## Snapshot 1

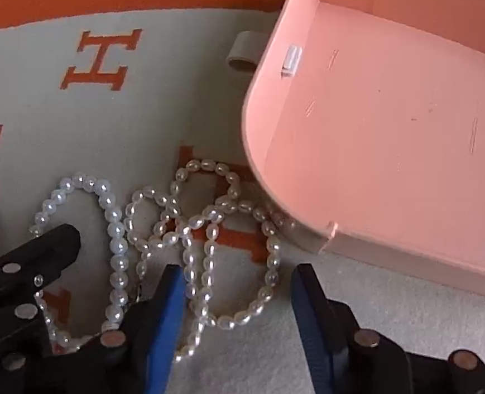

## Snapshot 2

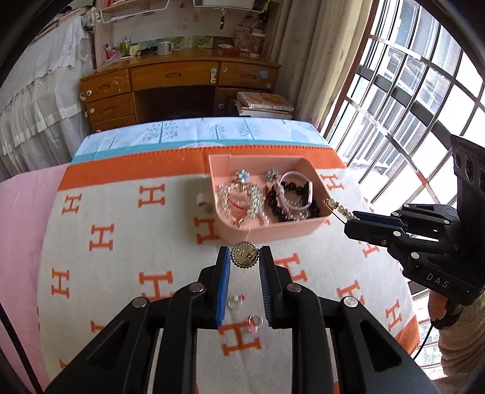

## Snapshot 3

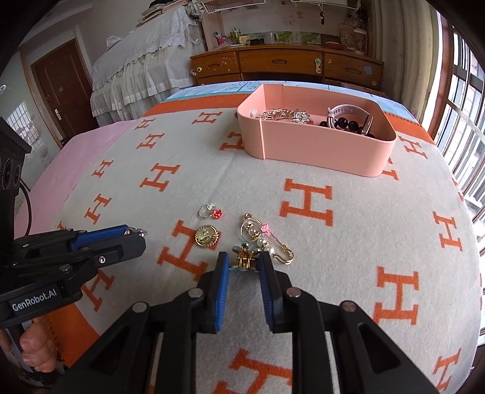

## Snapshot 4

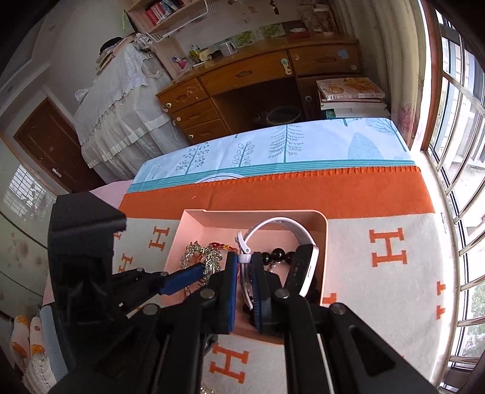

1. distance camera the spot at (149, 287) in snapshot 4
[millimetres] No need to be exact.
Maybe 142 millimeters.
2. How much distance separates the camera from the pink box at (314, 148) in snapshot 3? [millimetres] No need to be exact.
163 millimeters from the camera.
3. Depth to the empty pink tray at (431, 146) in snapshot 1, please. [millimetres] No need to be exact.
Estimated at 132 millimeters.
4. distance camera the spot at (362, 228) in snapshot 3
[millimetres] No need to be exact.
Roughly 130 millimeters from the viewpoint.
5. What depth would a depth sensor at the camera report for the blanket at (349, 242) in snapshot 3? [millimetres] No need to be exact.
Estimated at 126 millimeters.
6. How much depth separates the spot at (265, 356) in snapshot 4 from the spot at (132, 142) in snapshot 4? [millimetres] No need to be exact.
Approximately 1024 millimeters.
